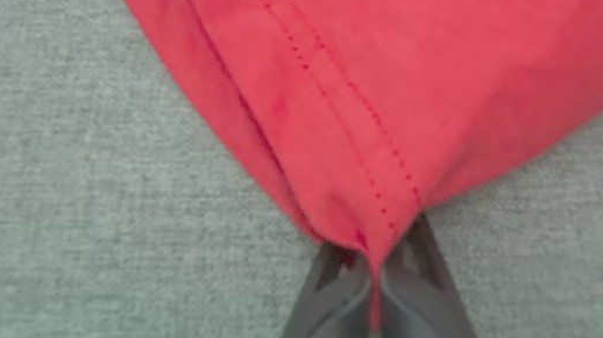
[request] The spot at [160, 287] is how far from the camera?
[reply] about 9.9 cm
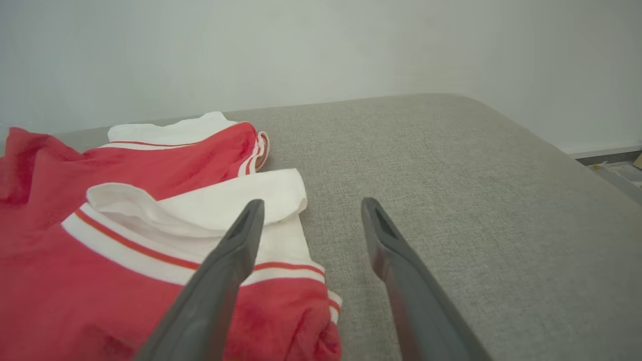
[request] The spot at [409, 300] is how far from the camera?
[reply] about 6.8 cm
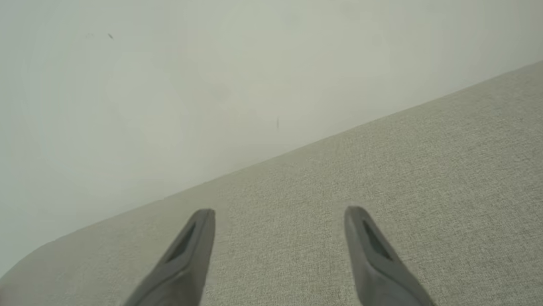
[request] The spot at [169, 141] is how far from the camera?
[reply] about 65.5 cm
